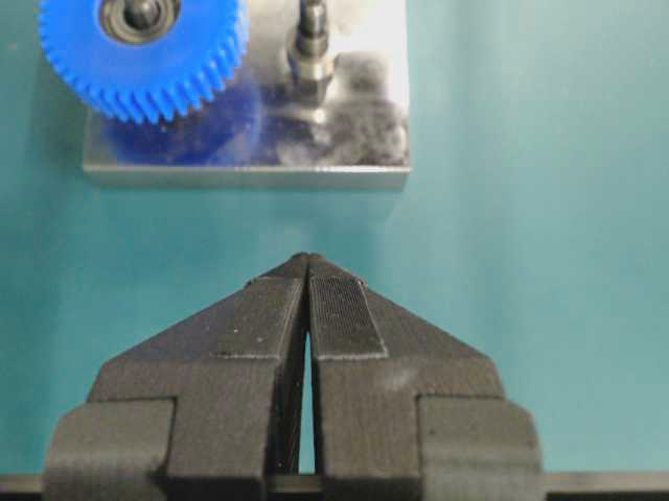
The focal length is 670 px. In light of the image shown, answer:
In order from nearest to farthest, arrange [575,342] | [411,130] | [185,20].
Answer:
[185,20] → [575,342] → [411,130]

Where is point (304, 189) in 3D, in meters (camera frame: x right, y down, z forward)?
(-0.009, -0.028, 0.322)

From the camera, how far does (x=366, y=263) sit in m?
0.31

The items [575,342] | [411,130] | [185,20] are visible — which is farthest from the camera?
[411,130]

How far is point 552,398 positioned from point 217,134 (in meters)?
0.19

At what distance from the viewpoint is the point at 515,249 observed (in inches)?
12.34

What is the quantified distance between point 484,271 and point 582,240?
0.165 ft

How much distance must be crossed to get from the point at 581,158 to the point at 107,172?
22.8 cm

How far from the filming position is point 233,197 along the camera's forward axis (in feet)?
1.05

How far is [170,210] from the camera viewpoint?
0.32m

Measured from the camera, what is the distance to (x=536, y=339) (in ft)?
0.99

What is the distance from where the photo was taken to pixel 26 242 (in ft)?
1.03

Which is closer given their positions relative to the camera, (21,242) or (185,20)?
(185,20)

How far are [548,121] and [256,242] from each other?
6.22 inches

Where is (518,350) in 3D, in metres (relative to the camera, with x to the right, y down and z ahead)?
(0.088, 0.047, 0.299)

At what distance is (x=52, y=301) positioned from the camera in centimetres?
30.6

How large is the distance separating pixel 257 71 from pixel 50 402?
0.585 ft

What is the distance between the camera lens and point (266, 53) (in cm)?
32.0

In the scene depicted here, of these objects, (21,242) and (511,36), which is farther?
(511,36)

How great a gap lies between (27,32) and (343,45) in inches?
6.65

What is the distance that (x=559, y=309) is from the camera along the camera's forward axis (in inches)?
12.00

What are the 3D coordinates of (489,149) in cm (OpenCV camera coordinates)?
(8.3, -4.8, 32.8)

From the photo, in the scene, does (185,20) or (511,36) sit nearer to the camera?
(185,20)
